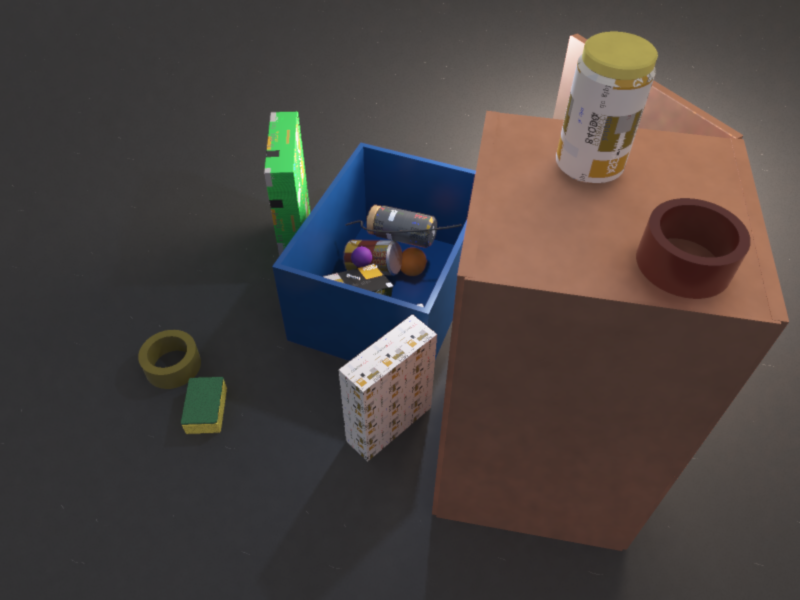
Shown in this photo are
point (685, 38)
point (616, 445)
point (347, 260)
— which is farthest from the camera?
point (685, 38)

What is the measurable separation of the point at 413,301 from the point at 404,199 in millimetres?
241

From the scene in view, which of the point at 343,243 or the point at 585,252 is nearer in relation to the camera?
the point at 585,252

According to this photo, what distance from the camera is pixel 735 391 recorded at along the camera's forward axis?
0.743 m

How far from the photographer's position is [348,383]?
1.054 m

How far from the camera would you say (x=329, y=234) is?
1405 millimetres

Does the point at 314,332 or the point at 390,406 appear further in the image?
the point at 314,332

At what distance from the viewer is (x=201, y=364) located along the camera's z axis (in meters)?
1.336

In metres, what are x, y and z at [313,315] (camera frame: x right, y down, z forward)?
(-0.165, 0.030, 1.275)

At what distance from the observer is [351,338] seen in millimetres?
1283

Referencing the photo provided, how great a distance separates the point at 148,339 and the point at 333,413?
0.397m

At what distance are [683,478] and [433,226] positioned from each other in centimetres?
67.3

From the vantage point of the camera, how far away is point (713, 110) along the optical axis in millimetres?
1931

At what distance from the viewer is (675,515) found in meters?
1.139

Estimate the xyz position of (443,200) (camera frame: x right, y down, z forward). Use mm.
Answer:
(96, -219, 1471)

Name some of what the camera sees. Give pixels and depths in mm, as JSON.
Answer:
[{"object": "jar", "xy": [401, 223], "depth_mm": 1389}, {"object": "box", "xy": [286, 177], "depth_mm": 1262}]

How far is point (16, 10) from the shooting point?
2292mm

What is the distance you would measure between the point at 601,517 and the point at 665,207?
1.791 feet
